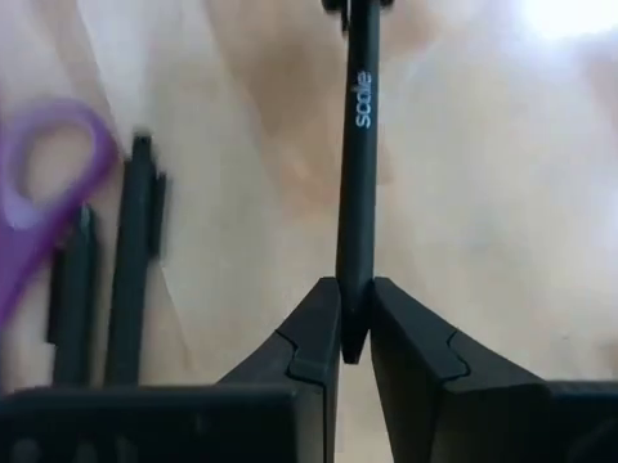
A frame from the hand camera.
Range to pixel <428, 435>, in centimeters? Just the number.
6.6
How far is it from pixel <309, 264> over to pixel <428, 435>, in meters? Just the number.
0.083
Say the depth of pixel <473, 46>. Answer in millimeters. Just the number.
166
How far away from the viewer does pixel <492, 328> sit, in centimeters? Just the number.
14.3
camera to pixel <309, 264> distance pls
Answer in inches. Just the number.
5.6
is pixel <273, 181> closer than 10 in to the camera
Yes
